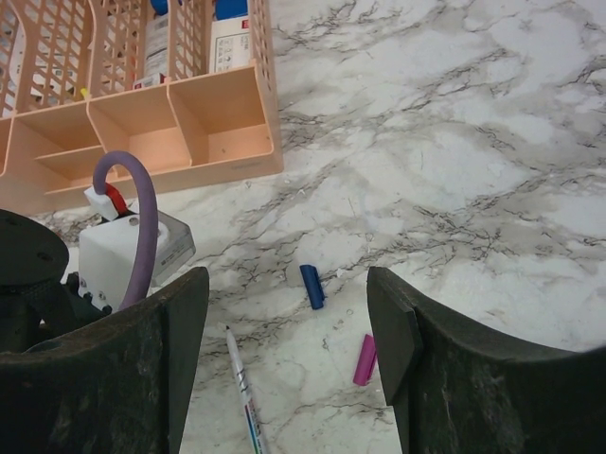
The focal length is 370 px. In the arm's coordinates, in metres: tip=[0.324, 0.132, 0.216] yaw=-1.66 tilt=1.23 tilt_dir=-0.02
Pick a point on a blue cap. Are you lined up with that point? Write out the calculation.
Blue cap: at (308, 270)
Going straight down, the gripper lands at: (337, 322)
Error right in the picture: about -0.024 m
Error up in the picture: about 0.046 m
Picture right, in the arm's axes = (cos(yaw), sin(yaw)) = (cos(-1.66), sin(-1.66)) = (-0.089, -0.996)
Picture up, in the arm's axes = (-sin(yaw), cos(yaw)) = (0.996, -0.089)
Move = error right * picture right + error up * picture up = -0.024 * (-0.089, -0.996) + 0.046 * (0.996, -0.089) = (0.048, 0.020) m
Target = tip + move = (0.324, 0.132) + (0.048, 0.020) = (0.372, 0.152) m
Length of the move = sqrt(0.048^2 + 0.020^2) = 0.052 m
Lined up (within 0.02 m)? 0.052 >= 0.02, so no
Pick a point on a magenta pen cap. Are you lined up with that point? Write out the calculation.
Magenta pen cap: at (366, 361)
Going straight down, the gripper lands at: (337, 322)
Error right in the picture: about 0.024 m
Error up in the picture: about -0.034 m
Picture right, in the arm's axes = (cos(yaw), sin(yaw)) = (cos(-1.66), sin(-1.66)) = (-0.089, -0.996)
Picture up, in the arm's axes = (-sin(yaw), cos(yaw)) = (0.996, -0.089)
Move = error right * picture right + error up * picture up = 0.024 * (-0.089, -0.996) + (-0.034) * (0.996, -0.089) = (-0.036, -0.021) m
Target = tip + move = (0.324, 0.132) + (-0.036, -0.021) = (0.288, 0.111) m
Length of the move = sqrt((-0.036)^2 + (-0.021)^2) = 0.042 m
Lined up (within 0.02 m)? 0.042 >= 0.02, so no
